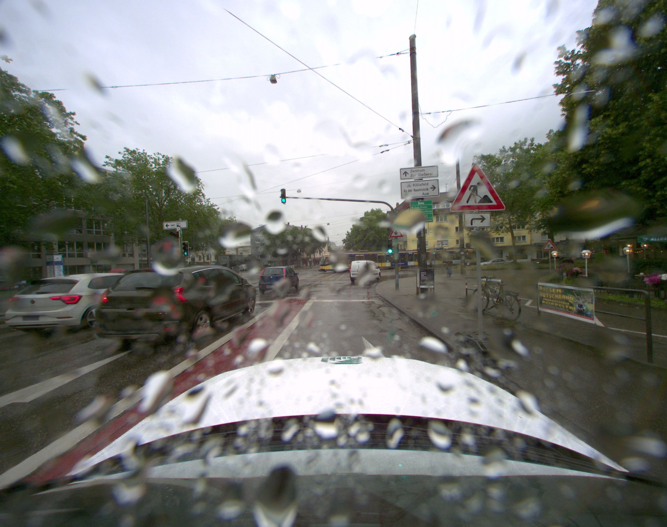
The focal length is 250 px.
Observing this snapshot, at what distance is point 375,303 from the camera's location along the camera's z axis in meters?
9.74

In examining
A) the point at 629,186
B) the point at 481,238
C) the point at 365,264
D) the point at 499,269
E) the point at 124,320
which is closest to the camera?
the point at 124,320

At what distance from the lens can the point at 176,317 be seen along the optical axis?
4.61 metres

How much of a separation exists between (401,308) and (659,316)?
8.13 meters

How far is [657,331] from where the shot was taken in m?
6.26

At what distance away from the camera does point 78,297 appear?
604 cm

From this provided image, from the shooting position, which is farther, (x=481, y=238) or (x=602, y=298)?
(x=481, y=238)

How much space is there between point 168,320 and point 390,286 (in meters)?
13.4

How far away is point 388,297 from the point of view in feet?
35.1

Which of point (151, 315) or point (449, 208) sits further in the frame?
point (151, 315)

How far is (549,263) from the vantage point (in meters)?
30.7

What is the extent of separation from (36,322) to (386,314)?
8.51 meters

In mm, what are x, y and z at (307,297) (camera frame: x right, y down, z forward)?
(-1413, 1604, 11356)

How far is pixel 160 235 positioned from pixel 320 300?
41.7m

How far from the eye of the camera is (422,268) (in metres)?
11.6

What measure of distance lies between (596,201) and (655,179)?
522 cm

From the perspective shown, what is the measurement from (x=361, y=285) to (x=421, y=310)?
12.3 meters

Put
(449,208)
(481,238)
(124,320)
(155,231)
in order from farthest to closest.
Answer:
(481,238) → (155,231) → (124,320) → (449,208)

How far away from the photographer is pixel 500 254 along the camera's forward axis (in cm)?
5656

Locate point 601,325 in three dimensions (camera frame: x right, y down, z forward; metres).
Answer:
(7.28, 1.72, 6.89)

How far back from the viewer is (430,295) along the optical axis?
1151 cm

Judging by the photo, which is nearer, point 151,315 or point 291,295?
point 151,315

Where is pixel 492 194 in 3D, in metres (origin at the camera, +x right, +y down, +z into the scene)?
(2.37, -1.02, 3.82)
